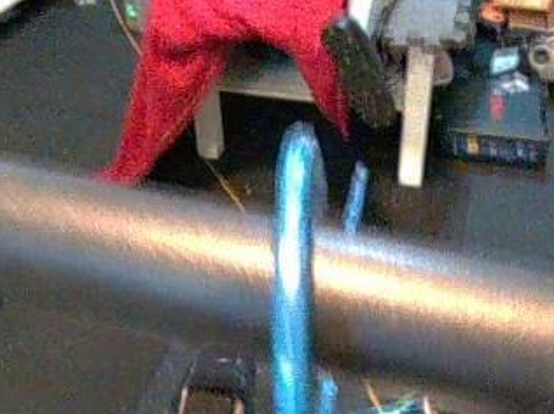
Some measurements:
Let me know the depth of the point at <374, 332>. 7.7 centimeters
distance camera the point at <261, 331> 7.6 centimeters
Along the viewing direction, how far away is the point at <460, 390>? 7.5 centimeters
What distance is there between the point at <336, 308> and the point at <261, 331>? 0.8 centimeters
From where the camera is, is the point at <138, 133> the more distant one compared to the point at <179, 210>? Write 1 for yes and 0 for no. 1
Please report the distance between the lens and the point at <336, 308>. 7.7 centimeters
Guess how far the point at <455, 390> is from the lens. 7.6 centimeters
Roughly how far is the point at <455, 390> from the point at <179, 210> in the actual scene? 3.7 centimeters
